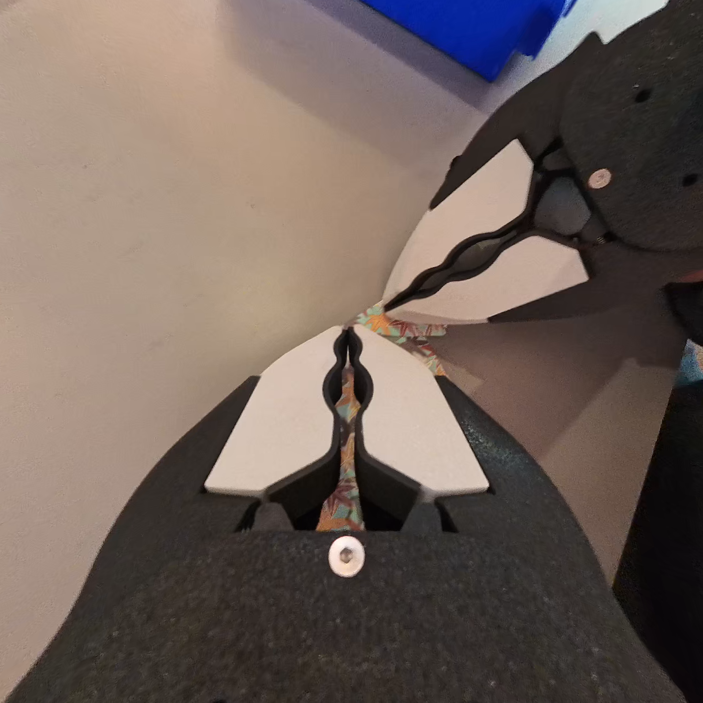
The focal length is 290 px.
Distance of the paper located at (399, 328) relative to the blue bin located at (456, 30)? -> 23.1 centimetres.
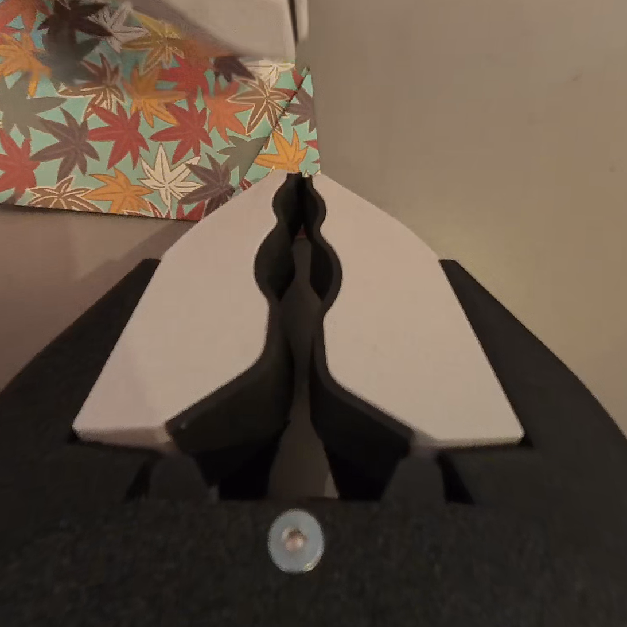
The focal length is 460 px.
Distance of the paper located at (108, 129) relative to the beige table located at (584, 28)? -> 16.7 centimetres.
